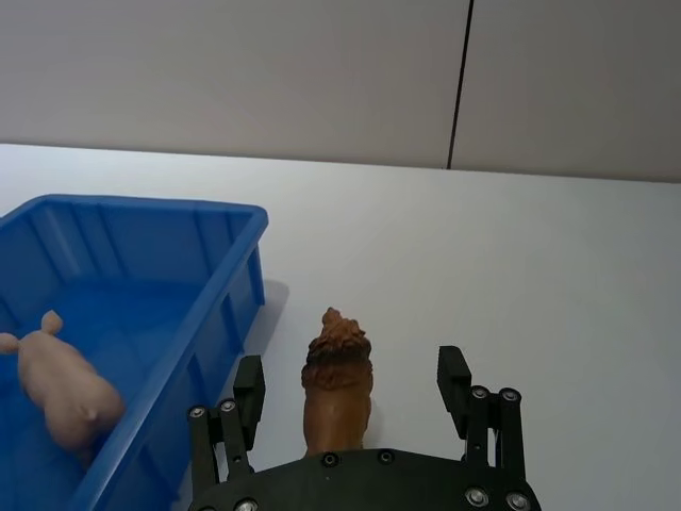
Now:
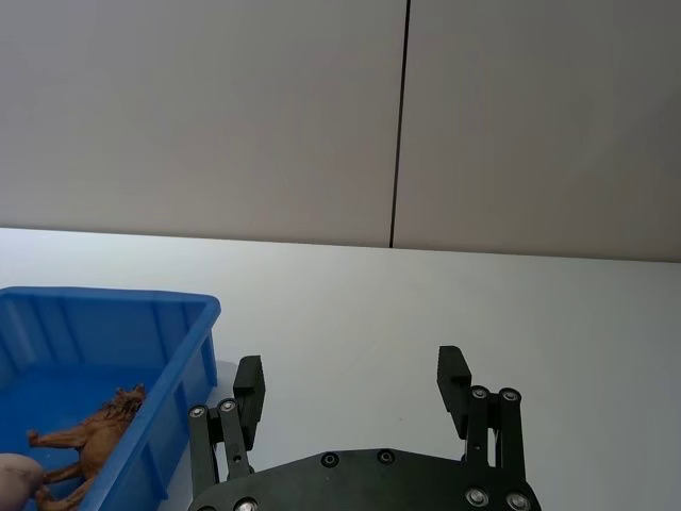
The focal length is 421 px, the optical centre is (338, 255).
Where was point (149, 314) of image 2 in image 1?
[191, 224]
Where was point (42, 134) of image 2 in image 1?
[75, 41]
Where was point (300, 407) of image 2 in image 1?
hidden
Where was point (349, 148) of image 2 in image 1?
[408, 51]
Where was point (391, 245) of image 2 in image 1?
[448, 166]
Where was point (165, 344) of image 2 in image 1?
[209, 259]
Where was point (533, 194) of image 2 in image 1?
[624, 106]
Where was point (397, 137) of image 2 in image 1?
[465, 37]
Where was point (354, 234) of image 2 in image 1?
[409, 154]
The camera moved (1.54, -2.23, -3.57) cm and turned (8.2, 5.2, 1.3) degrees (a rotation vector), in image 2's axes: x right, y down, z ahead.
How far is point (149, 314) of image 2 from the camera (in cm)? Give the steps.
Same point in image 1: (191, 224)
Lens distortion: small
Corrected for the turn = (191, 224) rotated by (-8.2, -5.2, -1.3) degrees = (147, 288)
Disparity in y = 288 - 314 = -26 px
Pixels from centre = 288 - 255 = 33 px
Depth = (focal length · move down - pixels from centre · move ahead) / disparity = (421 · (-2.23) - 33 · (-3.57)) / (-26) = (-938.83 - (-117.81)) / (-26) = -821.02 / (-26) = 31.6 cm
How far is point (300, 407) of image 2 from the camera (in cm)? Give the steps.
Same point in image 1: hidden, so can't triangulate
Depth by eye ≈ 32.3 cm
